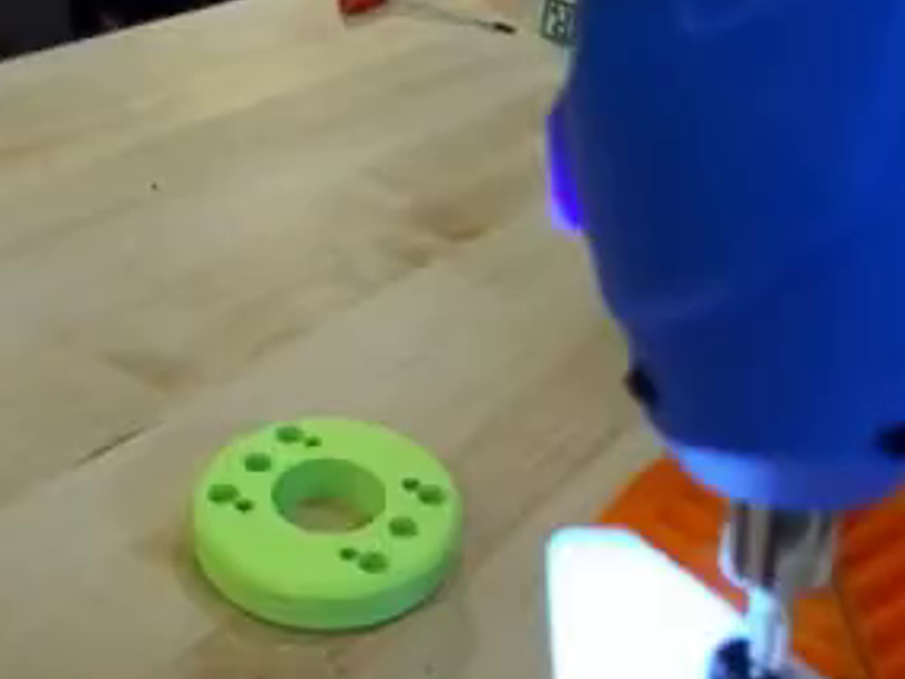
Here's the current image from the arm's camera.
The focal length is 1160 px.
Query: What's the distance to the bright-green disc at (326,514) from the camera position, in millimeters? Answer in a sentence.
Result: The bright-green disc at (326,514) is at a depth of 403 millimeters.
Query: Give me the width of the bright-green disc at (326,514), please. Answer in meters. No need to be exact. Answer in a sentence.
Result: A gripper closing on the bright-green disc at (326,514) needs an opening of about 0.09 meters.
